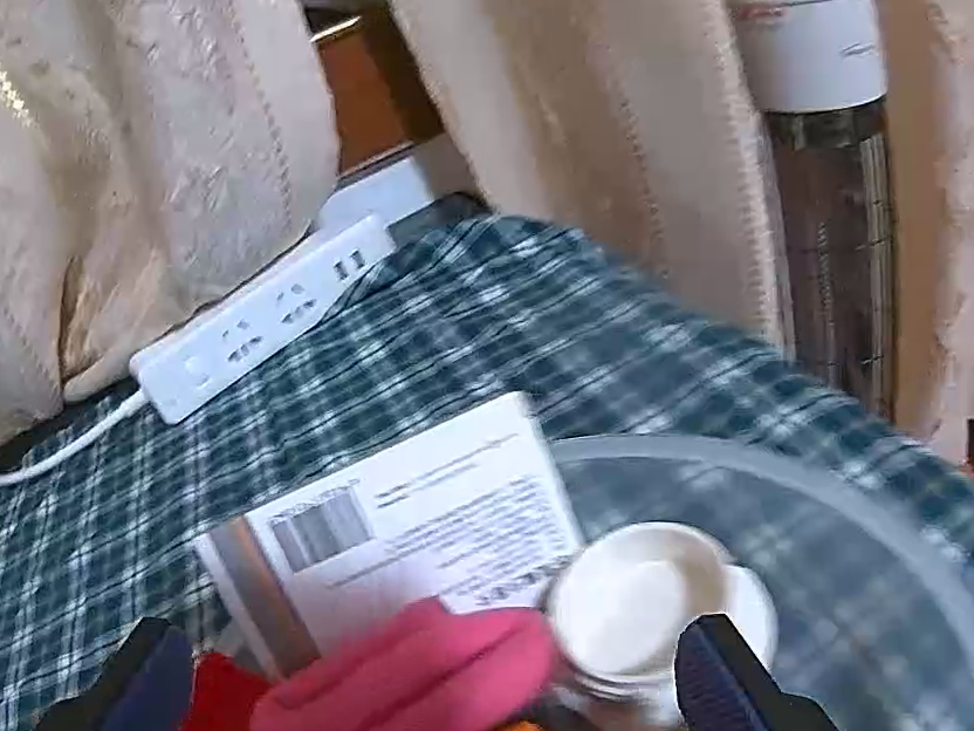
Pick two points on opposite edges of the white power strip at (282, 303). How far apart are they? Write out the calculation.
Physical size ≈ 18.6 cm
Endpoints: (145, 395), (388, 233)
Apparent size = √((388 − 145)² + (395 − 233)²) = 292 px
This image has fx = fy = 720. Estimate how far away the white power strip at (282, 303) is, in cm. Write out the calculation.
Depth = focal length × physical size ÷ apparent size = 720 × 18.6 ÷ 292 = 45.9 cm
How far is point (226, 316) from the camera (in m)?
0.422
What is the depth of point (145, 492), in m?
0.373
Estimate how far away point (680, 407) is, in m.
0.266
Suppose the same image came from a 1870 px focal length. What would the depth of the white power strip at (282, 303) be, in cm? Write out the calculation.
Depth = focal length × physical size ÷ apparent size = 1870 × 18.6 ÷ 292 = 119.1 cm
